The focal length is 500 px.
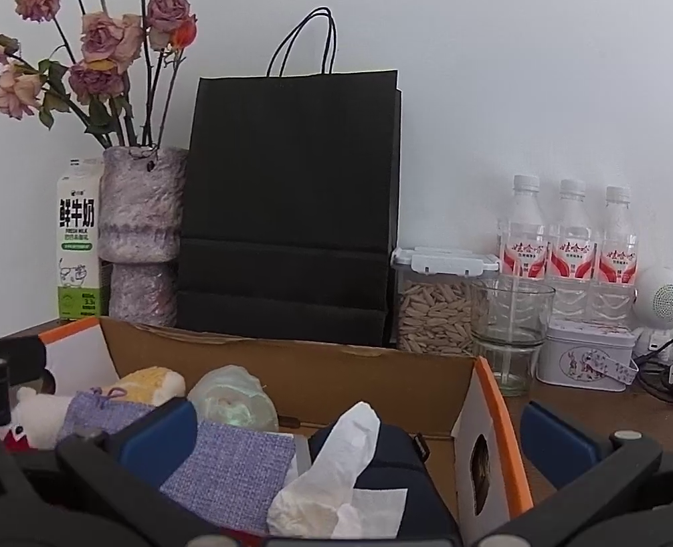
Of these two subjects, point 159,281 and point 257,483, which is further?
point 159,281

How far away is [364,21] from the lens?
0.626m

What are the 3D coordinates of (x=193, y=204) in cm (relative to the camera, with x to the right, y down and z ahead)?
(-17.4, -8.3, 58.4)

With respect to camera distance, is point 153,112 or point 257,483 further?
point 153,112

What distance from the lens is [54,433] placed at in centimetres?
25.5

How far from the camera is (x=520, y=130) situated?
1.976 feet

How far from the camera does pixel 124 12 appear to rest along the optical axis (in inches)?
27.50

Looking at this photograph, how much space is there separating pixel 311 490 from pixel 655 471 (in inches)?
6.32

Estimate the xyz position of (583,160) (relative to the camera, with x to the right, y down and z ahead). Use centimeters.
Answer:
(32.4, -15.1, 58.9)

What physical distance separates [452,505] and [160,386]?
209 millimetres

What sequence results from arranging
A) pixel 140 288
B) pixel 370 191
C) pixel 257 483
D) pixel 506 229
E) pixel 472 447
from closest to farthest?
1. pixel 257 483
2. pixel 472 447
3. pixel 370 191
4. pixel 506 229
5. pixel 140 288

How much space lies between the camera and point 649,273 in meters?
0.547

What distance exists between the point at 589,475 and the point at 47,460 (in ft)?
0.318

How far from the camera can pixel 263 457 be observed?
8.79 inches

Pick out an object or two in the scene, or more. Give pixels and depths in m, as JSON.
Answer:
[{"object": "tissue pack", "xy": [340, 478], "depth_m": 0.206}, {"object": "cardboard box", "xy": [293, 371], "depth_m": 0.382}]

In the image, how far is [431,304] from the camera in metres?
0.541

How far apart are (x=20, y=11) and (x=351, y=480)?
27.69 inches

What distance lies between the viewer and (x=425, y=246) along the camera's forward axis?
2.117 ft
